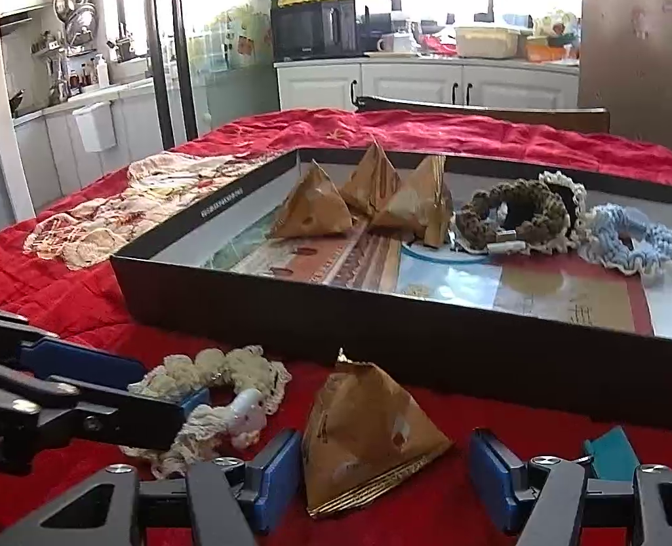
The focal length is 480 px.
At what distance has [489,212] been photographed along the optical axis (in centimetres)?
30.3

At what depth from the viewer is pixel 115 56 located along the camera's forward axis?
3292mm

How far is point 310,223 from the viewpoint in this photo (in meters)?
0.316

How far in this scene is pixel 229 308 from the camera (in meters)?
0.224

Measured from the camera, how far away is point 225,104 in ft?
6.869

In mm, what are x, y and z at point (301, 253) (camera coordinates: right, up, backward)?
(-21, 12, -305)

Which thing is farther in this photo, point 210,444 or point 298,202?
point 298,202

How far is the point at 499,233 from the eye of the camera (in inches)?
10.88

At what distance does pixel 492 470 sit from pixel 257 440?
0.102m

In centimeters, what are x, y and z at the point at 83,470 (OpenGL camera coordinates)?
(-10.3, -7.6, -16.6)

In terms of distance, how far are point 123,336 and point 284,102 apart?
84.61 inches

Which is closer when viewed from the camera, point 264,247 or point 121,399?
point 121,399

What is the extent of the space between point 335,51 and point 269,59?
43.6 cm

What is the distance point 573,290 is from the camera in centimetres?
23.9

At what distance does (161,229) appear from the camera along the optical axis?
0.942 ft

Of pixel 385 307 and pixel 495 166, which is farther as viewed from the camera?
pixel 495 166

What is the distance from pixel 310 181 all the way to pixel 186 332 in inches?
4.83

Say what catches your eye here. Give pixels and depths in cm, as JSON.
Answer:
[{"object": "loose brown pyramid packet", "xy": [365, 438], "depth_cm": 14.2}, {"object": "teal binder clip", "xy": [608, 451], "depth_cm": 14.4}, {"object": "cream scrunchie", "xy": [221, 386], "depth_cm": 19.9}, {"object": "shallow black box", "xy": [457, 353], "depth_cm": 18.1}]
